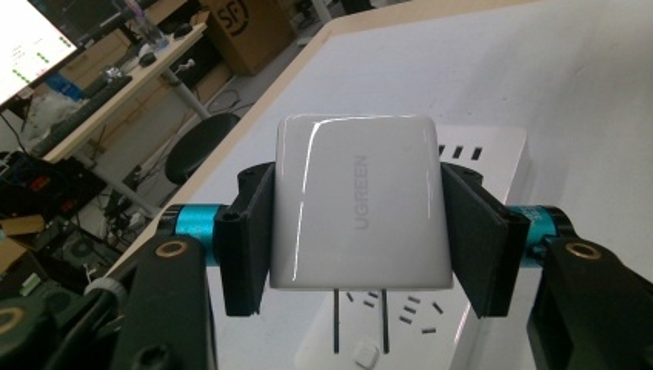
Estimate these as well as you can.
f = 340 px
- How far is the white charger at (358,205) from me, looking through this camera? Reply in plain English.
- The camera is 8 cm from the white charger at (358,205).
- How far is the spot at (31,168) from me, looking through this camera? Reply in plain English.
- The camera is 202 cm from the spot at (31,168).
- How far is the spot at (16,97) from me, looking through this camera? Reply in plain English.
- The camera is 124 cm from the spot at (16,97).
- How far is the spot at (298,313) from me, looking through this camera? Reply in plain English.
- The camera is 26 cm from the spot at (298,313).
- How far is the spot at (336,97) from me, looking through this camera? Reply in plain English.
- The camera is 44 cm from the spot at (336,97).
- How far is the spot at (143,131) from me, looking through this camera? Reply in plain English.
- The camera is 163 cm from the spot at (143,131).
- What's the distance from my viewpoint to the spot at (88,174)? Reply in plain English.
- Approximately 222 cm.
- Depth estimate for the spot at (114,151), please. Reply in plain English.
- The camera is 155 cm from the spot at (114,151).
